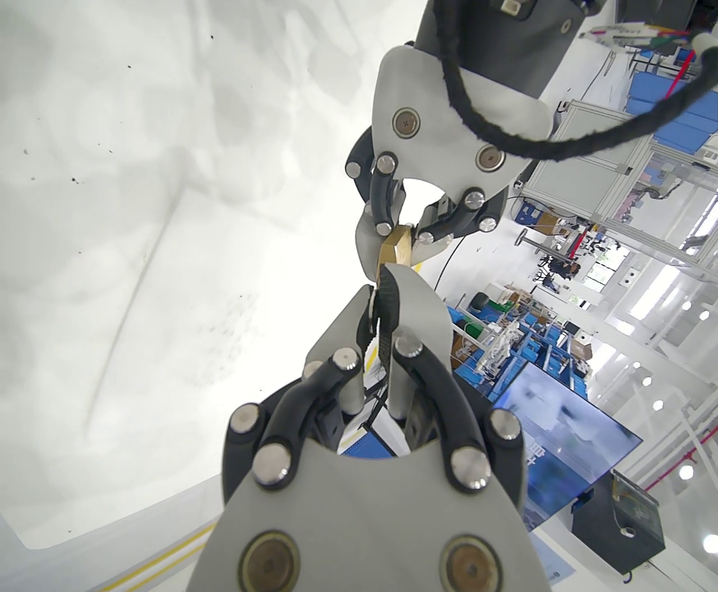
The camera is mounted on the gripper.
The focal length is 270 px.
More than 3 meters between the camera and point (533, 410)? Answer: no
Check whether the distance from the camera to point (533, 351) exceeds 6 meters. Answer: no
Estimate the distance between the camera and point (562, 227). Answer: 3.58 meters
Estimate the camera's range to point (230, 218). Answer: 0.25 meters
What is the distance between the camera and point (134, 372)? Answer: 0.27 meters
Need to know the nearer one: point (543, 464) or point (128, 184). Answer: point (128, 184)
